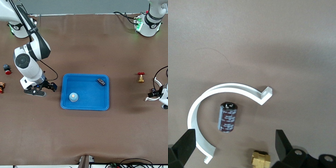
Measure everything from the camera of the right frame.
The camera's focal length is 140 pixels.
**Question:** wrist view, how much up or down to line the jaws with the white C-shaped clip located at (232, 87), in centimetres?
**Answer:** 5.4 centimetres up

**Question:** distance left right from fingers to the white C-shaped clip located at (232, 87), in centimetres?
**Answer:** 0.8 centimetres left

**Question:** The white C-shaped clip located at (232, 87): how far in front of the fingers, along the direction the hand points, in centimetres?
**Answer:** around 5.6 centimetres

